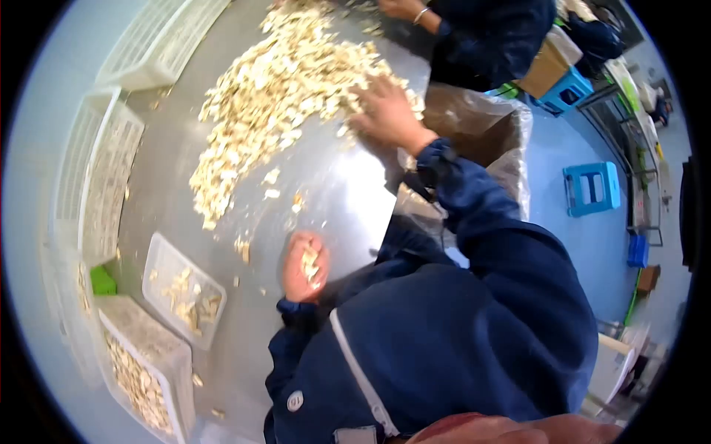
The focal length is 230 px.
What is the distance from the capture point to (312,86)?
42.5cm

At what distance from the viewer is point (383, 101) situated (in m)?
0.370

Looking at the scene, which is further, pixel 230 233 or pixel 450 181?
pixel 230 233

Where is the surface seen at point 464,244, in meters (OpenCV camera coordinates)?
(0.183, 0.048, 0.326)

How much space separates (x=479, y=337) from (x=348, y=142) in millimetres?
396

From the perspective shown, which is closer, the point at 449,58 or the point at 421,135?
the point at 421,135

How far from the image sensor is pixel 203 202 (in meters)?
0.430

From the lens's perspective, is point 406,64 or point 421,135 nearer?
point 421,135

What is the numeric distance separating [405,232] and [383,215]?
0.450 ft

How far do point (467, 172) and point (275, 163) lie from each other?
35.9 centimetres

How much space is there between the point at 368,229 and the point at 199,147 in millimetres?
446

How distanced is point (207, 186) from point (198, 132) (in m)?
0.164

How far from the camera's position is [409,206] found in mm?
539

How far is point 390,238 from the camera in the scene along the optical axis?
501 mm

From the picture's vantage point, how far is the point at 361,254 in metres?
0.437

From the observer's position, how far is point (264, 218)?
17.21 inches

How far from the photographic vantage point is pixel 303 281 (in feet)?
1.266

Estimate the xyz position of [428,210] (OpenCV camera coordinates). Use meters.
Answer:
(0.197, -0.009, 0.543)

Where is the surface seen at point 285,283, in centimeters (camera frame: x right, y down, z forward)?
(-11.6, 12.6, 39.2)

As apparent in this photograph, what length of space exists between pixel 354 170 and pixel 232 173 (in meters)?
0.260

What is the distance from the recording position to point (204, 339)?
1.337 feet
